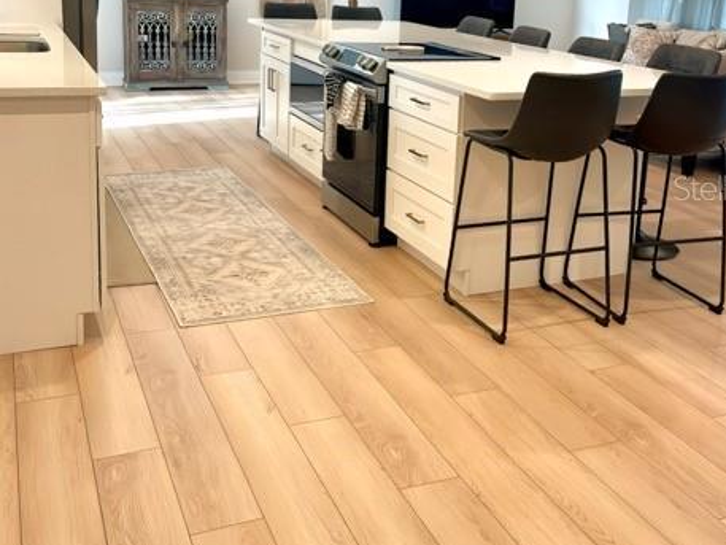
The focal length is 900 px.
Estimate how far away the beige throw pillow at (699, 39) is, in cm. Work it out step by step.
Endpoints: (674, 40), (719, 45)
Actual size ≈ 40.1 cm
Size in the image = √((719 - 674)² + (45 - 40)²) = 45 px
Depth = focal length × actual size / size in the image = 900 × 40.1 / 45 = 802.0 cm
